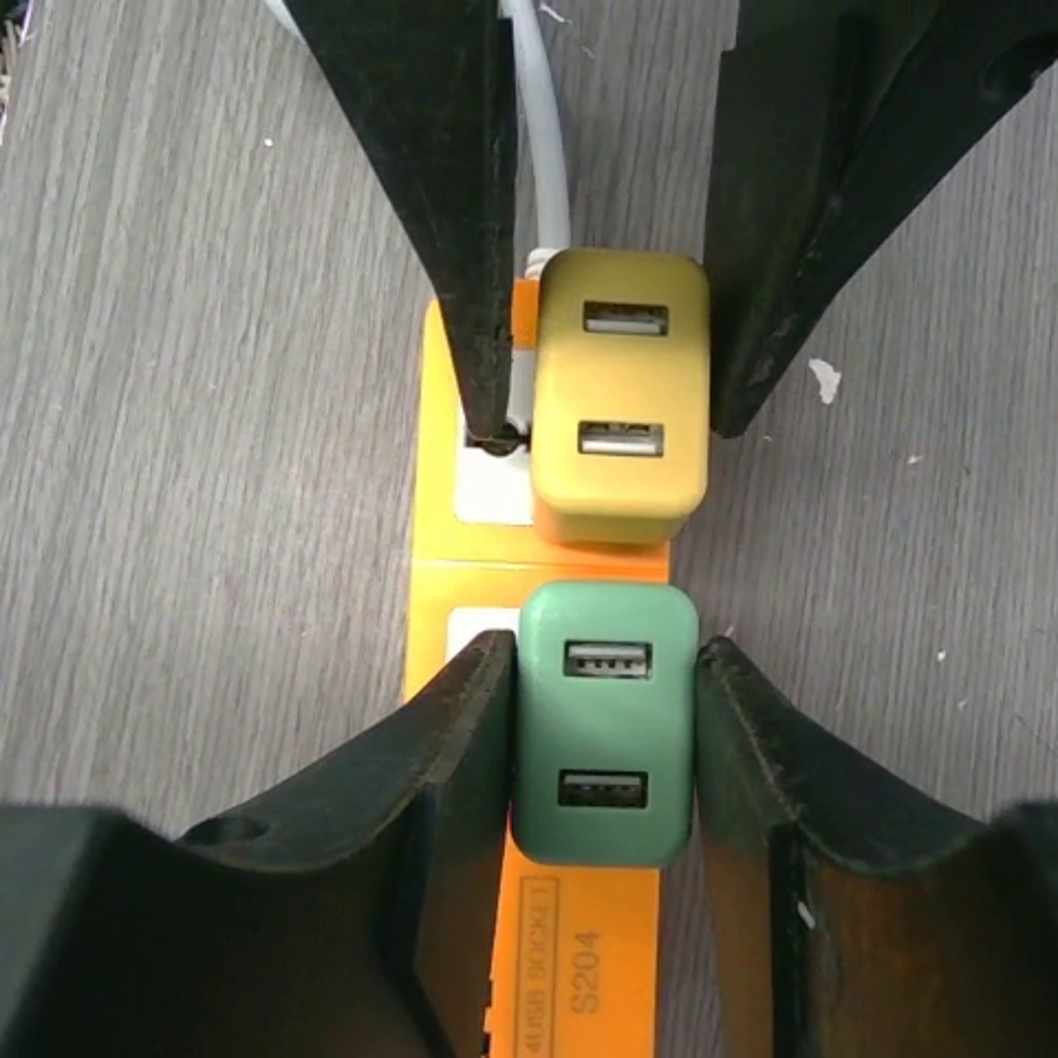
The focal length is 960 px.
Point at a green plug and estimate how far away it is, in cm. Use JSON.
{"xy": [607, 629], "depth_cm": 13.4}
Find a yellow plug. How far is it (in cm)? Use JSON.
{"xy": [620, 375], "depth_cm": 13.7}
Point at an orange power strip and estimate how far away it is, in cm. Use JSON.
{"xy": [574, 924], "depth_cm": 17.0}
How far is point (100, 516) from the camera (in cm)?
20.4
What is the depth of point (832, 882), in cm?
5.8
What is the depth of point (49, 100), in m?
0.21
